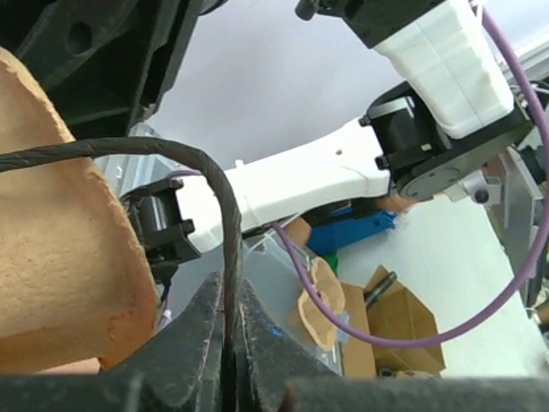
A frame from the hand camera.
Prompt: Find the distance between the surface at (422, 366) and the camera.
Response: 2.182 m

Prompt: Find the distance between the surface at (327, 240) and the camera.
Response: 2.628 m

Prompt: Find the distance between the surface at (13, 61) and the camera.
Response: 0.147 m

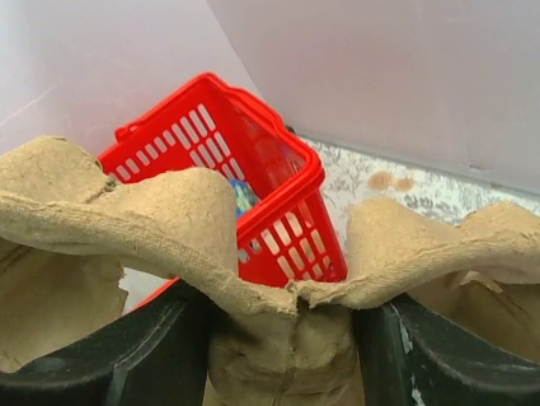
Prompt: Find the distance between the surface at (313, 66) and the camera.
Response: 0.763 m

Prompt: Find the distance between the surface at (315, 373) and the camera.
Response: 0.112 m

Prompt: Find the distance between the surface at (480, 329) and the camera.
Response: 0.138 m

